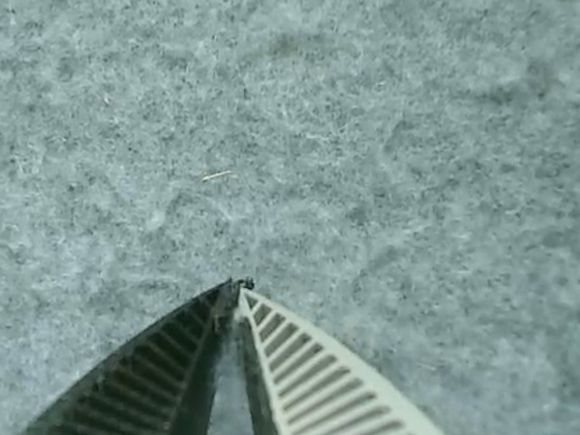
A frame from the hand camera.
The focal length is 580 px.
Please report the distance between the lens and pixel (164, 255).
[a] 38.4 cm
[b] 23.2 cm
[c] 14.1 cm
c

From pixel (47, 205), how far is pixel (50, 311)?
[a] 1.4 cm
[b] 2.7 cm
b

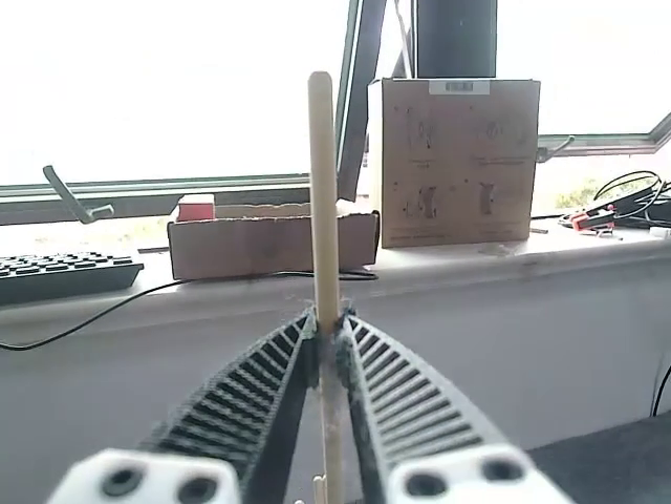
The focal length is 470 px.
Please report the distance between the lens and pixel (223, 172).
[a] 80.6 cm
[b] 37.0 cm
a

From pixel (493, 182), how far is pixel (484, 81)?
[a] 21.9 cm
[b] 5.8 cm
[c] 42.6 cm
[d] 11.3 cm
d

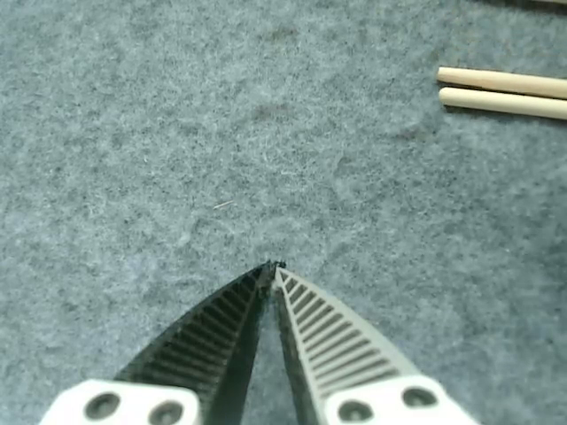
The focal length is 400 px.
Please report the distance between the lens and pixel (38, 359).
[a] 15.0 cm
[b] 3.6 cm
[c] 7.3 cm
[d] 30.8 cm
a

From pixel (405, 120), how far is pixel (129, 346)?
[a] 6.1 cm
[b] 26.0 cm
[c] 12.7 cm
[d] 53.6 cm
c

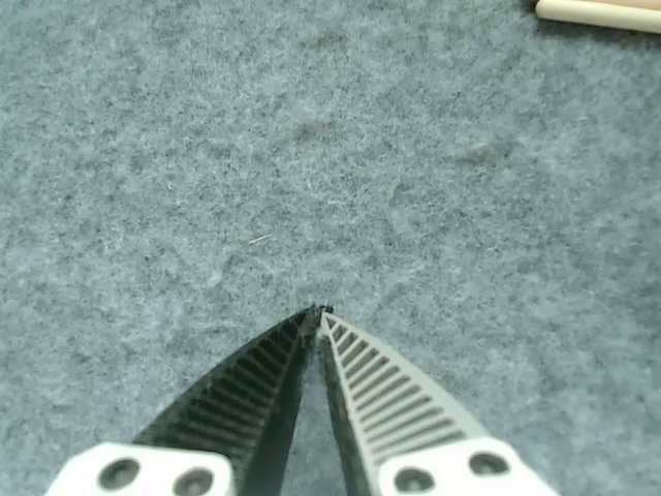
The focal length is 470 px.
Please report the distance between the lens and pixel (577, 358).
[a] 6.6 cm
[b] 3.5 cm
[c] 12.6 cm
[d] 24.0 cm
c

From pixel (281, 167), how far is pixel (203, 316)?
[a] 18.8 cm
[b] 2.8 cm
[c] 9.9 cm
[d] 5.2 cm
d

